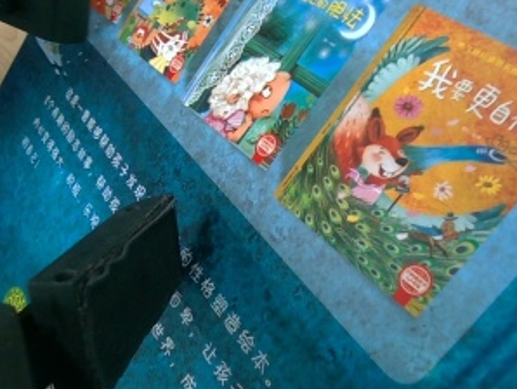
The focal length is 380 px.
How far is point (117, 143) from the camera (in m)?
0.128
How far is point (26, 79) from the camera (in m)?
0.155
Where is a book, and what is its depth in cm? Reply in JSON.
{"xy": [457, 118], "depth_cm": 8.2}
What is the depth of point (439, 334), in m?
0.079
